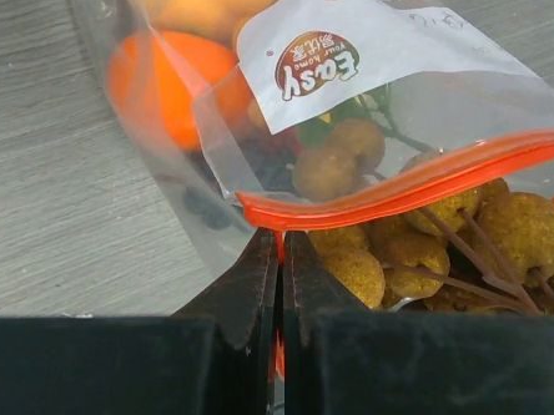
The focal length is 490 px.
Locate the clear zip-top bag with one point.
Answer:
(384, 52)

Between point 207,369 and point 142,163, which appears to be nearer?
point 207,369

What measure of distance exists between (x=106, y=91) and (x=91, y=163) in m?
0.05

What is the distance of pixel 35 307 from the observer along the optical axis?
0.33m

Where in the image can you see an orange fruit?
[166,84]

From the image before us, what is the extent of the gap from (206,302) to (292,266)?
2.6 centimetres

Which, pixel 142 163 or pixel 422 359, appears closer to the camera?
pixel 422 359

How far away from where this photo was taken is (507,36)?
0.41 m

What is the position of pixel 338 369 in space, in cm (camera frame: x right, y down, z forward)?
(0.4, 1.1, 3.5)

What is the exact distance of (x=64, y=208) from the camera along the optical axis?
314 mm

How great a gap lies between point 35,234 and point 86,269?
0.04m

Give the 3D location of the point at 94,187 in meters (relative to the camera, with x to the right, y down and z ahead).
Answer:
(-0.118, -0.013, 0.316)

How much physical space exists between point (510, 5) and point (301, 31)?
0.33 m

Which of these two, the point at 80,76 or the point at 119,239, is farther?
the point at 119,239

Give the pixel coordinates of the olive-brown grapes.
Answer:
(534, 239)

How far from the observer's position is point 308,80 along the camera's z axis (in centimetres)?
14.5

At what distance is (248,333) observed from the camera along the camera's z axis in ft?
0.23

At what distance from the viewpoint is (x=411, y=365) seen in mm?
33

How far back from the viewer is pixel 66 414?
0.03m

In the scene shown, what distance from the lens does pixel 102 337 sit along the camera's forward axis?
0.114 feet
